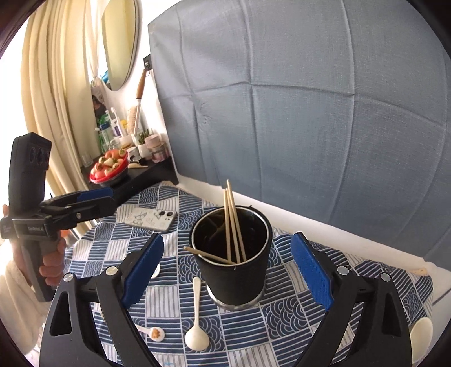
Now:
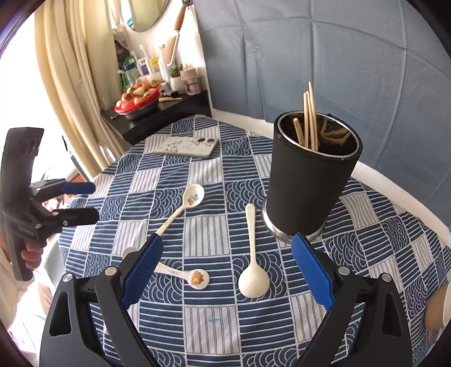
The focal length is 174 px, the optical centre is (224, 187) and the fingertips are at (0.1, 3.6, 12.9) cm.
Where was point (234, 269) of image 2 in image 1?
[182, 329]
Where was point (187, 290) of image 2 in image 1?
[149, 341]
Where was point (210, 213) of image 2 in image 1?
[165, 283]
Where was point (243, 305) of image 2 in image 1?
[190, 355]
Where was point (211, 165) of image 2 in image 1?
[168, 239]
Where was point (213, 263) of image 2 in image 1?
[167, 323]
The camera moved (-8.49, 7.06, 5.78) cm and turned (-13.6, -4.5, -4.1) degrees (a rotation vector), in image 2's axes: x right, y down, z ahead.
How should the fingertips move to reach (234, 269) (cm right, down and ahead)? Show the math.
Match in image 1: (182, 329)
Lens distortion: too large to triangulate
Depth by eye ≈ 23.0 cm
Right of the camera ≈ 1.4 cm
Down from the camera ≈ 11.8 cm
Offset = (right, down, depth) - fingertips = (1.4, 11.8, 23.0) - (0.1, 3.6, 12.9) = (1.3, 8.2, 10.1) cm
Between the fingers? no
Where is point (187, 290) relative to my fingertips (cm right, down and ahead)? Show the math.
Match in image 1: (149, 341)
Lens distortion: too large to triangulate
Depth by eye ≈ 21.4 cm
Right of the camera ≈ -5.4 cm
Down from the camera ≈ 14.8 cm
Offset = (right, down, depth) - fingertips = (-5.4, 14.8, 21.4) - (0.1, 3.6, 12.9) = (-5.5, 11.2, 8.5) cm
Between the fingers? no
